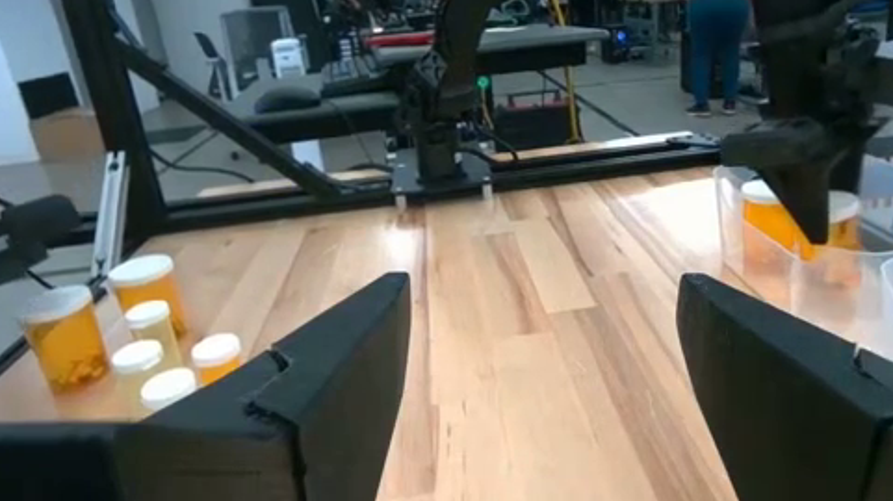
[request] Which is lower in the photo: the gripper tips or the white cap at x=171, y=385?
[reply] The white cap at x=171, y=385.
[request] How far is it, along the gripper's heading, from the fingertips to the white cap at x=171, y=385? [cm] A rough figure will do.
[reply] 17cm.
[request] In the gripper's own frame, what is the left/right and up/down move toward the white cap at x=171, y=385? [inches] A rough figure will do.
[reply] 7in left and 6in down.
